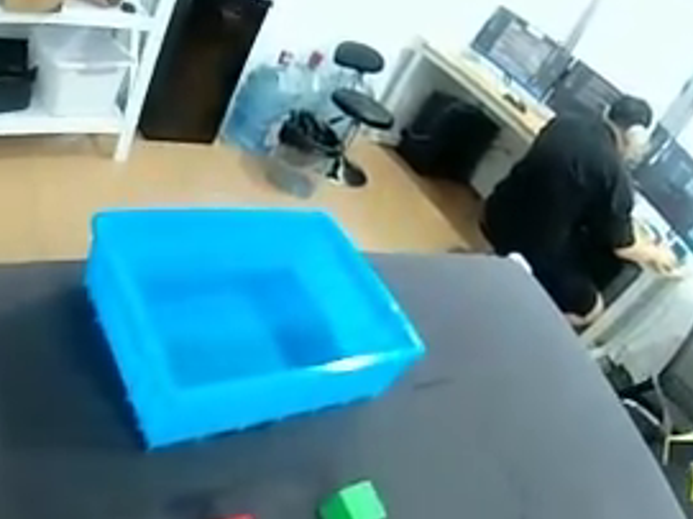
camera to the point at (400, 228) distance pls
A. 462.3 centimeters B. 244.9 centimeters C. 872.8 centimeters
B

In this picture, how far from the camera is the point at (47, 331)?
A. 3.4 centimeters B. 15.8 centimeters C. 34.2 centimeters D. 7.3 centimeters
C

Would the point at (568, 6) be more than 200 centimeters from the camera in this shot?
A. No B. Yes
B

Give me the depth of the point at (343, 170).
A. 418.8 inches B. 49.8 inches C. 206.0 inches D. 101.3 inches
D

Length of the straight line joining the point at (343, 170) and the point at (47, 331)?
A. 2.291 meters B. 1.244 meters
A

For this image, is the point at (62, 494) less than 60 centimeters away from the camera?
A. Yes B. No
A

